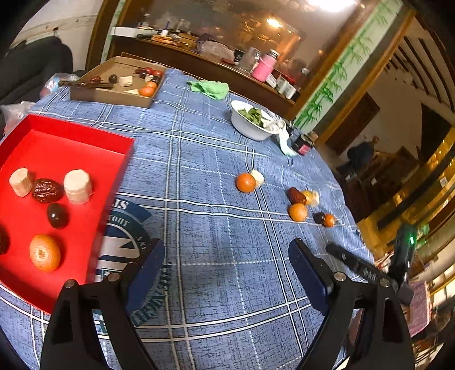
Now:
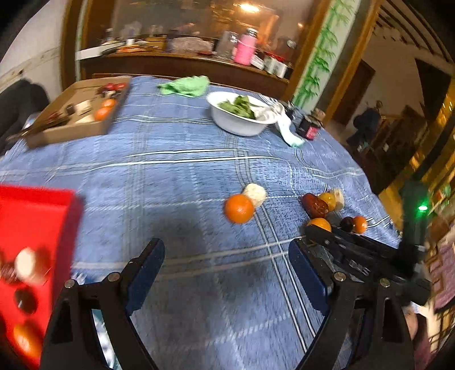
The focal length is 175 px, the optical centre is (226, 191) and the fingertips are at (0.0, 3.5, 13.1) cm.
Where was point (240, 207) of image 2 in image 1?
[247, 180]
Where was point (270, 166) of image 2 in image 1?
[268, 163]
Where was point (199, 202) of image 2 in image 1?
[219, 173]
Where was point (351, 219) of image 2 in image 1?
[323, 214]
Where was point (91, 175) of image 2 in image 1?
[139, 135]
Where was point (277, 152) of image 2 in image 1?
[274, 156]
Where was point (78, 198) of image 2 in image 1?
[132, 147]
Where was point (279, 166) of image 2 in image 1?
[275, 164]
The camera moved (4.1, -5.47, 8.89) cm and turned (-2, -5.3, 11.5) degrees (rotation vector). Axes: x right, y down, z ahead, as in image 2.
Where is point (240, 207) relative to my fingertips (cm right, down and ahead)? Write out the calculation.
Same point in image 1: (247, 180)
Lens distortion: small
With the camera's turn undone = (247, 180) rotated by (2, 5.3, -11.5) degrees = (260, 168)
Shift in y = 168 - 207 = -39 px
Pixels from centre = 168 - 191 = -23 px
Depth = (focal length * move down - pixels from centre * move ahead) / shift = (175 * (-5.47) - (-23) * 8.89) / (-39) = (-957.25 - (-204.47)) / (-39) = -752.78 / (-39) = 19.3 cm
Right of the camera = (x - centre x) * depth / focal length = (240 - 226) * 19.3 / 175 = 1.5 cm
Down from the camera = (y - centre y) * depth / focal length = (207 - 191) * 19.3 / 175 = 1.8 cm
From the fingertips = (right, down, depth) - fingertips = (1.5, 1.8, 19.3) - (0.0, 3.5, 13.1) = (1.5, -1.7, 6.2) cm
Between the fingers? no
